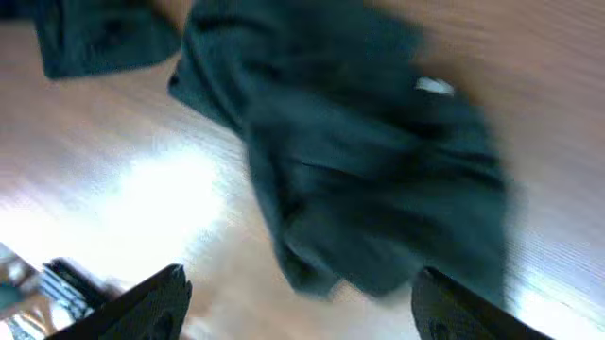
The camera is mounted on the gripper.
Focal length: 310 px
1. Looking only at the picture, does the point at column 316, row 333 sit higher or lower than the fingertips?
lower
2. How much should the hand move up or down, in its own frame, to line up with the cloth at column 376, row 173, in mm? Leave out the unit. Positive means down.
35
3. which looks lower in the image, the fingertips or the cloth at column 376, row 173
the fingertips
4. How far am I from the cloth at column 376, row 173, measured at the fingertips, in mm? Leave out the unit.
169
